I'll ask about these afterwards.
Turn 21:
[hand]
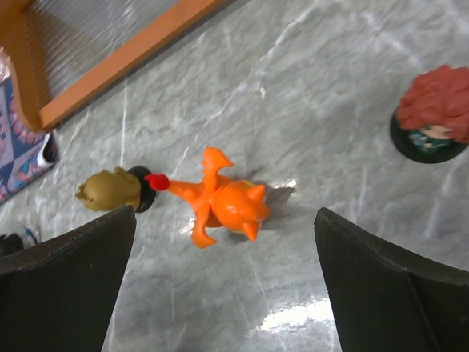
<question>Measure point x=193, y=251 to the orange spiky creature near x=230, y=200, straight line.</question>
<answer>8.2 centimeters.</answer>
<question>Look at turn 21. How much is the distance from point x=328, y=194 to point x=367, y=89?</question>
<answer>7.8 centimeters.</answer>
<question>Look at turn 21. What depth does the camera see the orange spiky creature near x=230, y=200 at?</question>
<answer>22.2 centimeters.</answer>
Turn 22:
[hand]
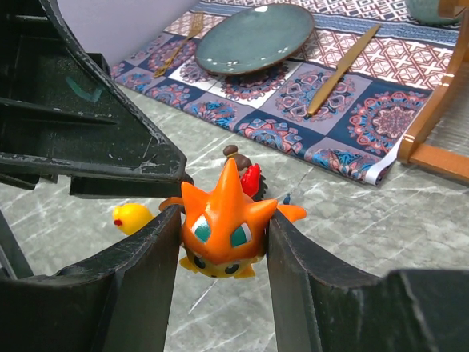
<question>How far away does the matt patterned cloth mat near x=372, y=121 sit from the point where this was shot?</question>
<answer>38.2 centimeters.</answer>
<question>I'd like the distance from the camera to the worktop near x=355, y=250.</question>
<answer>29.5 centimeters.</answer>
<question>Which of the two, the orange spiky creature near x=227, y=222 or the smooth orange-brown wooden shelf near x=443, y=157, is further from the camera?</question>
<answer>The smooth orange-brown wooden shelf.</answer>
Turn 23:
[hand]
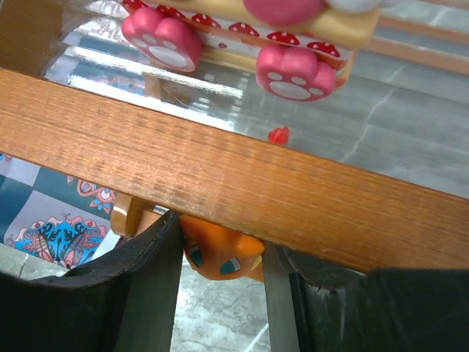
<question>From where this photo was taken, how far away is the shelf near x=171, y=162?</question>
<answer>6.8 centimeters.</answer>
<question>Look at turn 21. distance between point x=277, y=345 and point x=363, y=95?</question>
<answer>19.4 centimeters.</answer>
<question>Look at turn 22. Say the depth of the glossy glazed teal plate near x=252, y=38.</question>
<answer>57.1 centimeters.</answer>
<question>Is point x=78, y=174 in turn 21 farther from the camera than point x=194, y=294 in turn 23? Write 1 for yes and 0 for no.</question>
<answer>1</answer>
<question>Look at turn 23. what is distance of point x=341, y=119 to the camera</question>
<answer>21.9 centimeters.</answer>
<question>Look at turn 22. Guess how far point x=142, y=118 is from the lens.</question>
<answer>13.9 centimeters.</answer>
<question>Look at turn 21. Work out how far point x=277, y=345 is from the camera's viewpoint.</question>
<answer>23.8 centimeters.</answer>
